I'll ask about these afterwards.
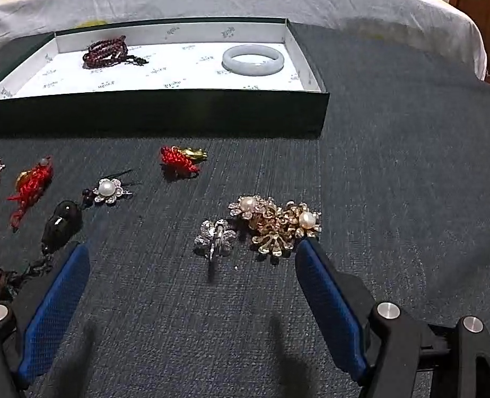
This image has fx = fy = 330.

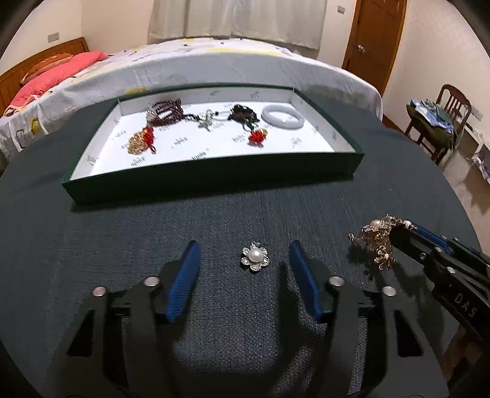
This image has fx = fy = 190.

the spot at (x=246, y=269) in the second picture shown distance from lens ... 129 mm
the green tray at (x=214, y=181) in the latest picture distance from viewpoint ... 167 mm
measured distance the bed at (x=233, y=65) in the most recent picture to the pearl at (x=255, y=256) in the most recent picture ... 503 mm
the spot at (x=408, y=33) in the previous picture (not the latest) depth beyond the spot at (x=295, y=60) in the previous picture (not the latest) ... 187 mm
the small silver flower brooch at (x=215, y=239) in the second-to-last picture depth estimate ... 166 mm
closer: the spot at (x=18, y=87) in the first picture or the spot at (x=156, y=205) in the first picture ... the spot at (x=156, y=205) in the first picture
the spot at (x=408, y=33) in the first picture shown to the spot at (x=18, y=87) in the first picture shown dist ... 661 mm
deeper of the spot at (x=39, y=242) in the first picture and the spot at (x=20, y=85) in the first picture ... the spot at (x=20, y=85) in the first picture
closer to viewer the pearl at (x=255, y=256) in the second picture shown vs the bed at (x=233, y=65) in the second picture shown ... the pearl
